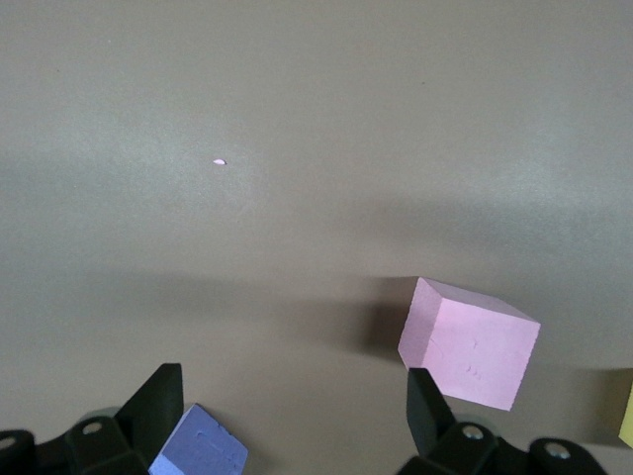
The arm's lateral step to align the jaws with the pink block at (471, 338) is 10.3 centimeters to the right.
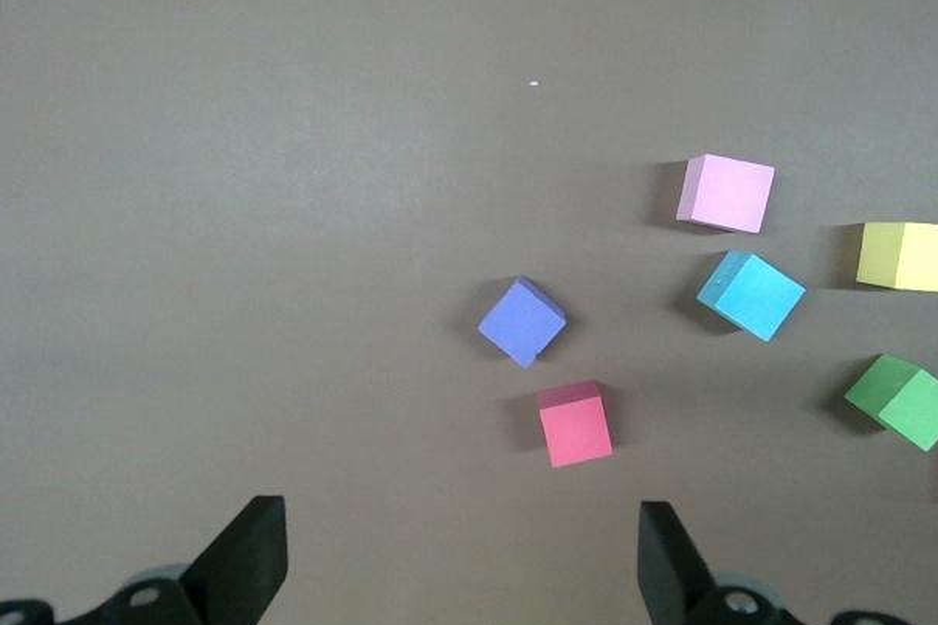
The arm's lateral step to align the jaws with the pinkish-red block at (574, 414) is 7.9 centimeters to the right.
